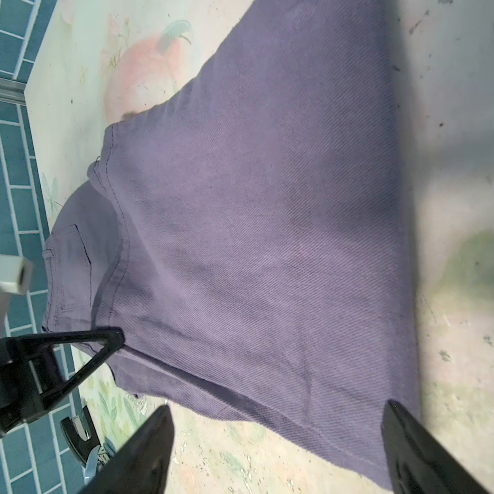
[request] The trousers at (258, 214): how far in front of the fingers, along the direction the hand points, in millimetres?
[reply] 103
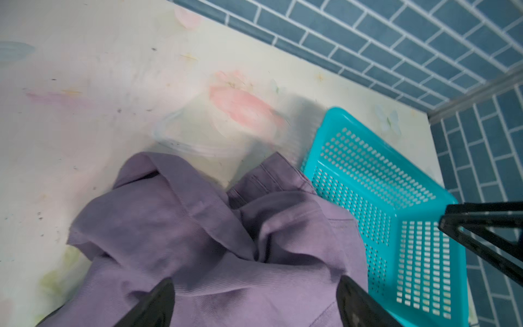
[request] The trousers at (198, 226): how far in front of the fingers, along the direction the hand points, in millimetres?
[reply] 109
